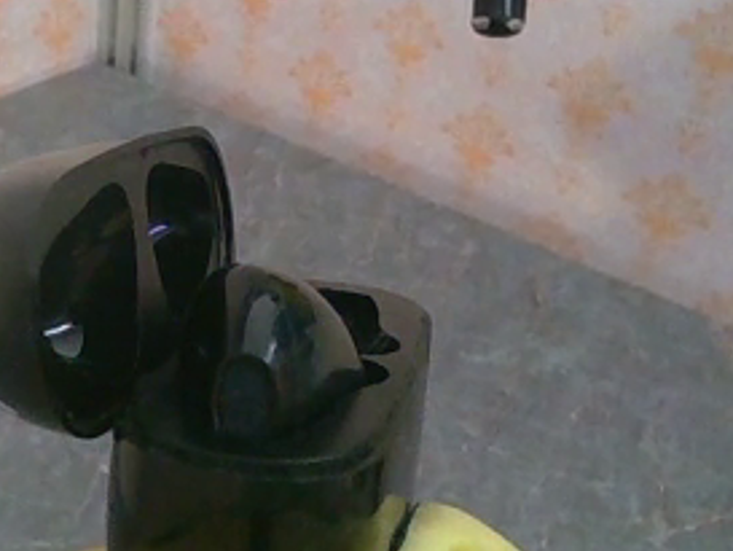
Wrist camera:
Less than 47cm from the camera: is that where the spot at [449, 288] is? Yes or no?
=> no
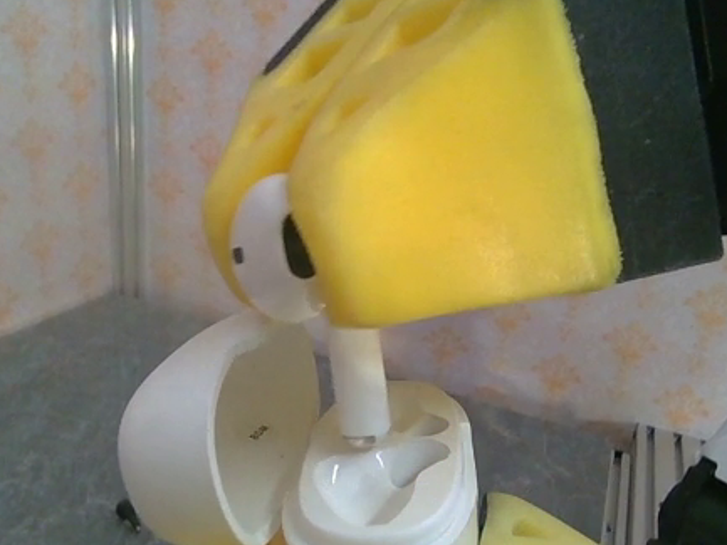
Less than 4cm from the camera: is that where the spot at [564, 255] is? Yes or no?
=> no
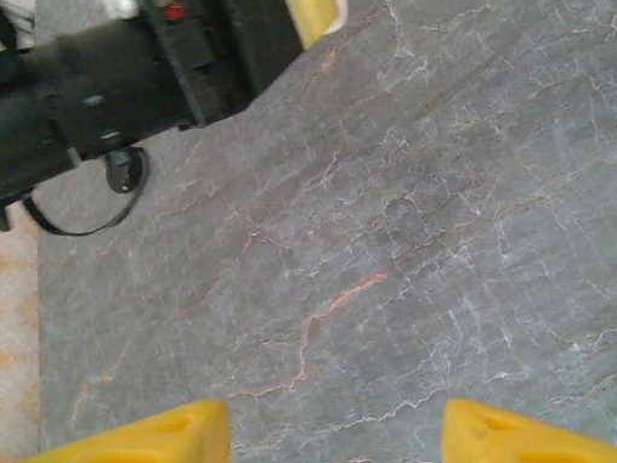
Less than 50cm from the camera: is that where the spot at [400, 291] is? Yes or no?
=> yes
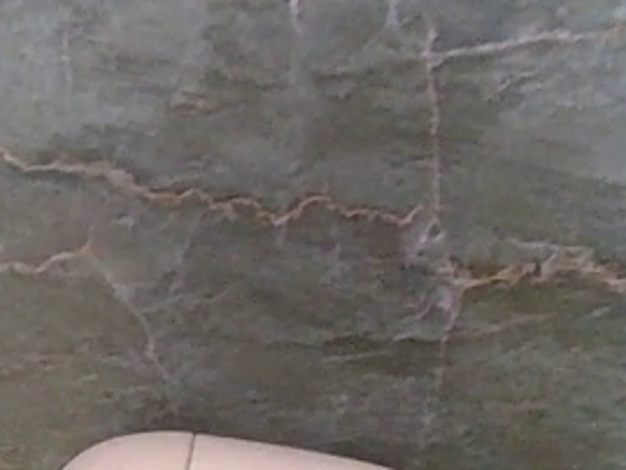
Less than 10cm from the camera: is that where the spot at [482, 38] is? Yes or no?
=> yes
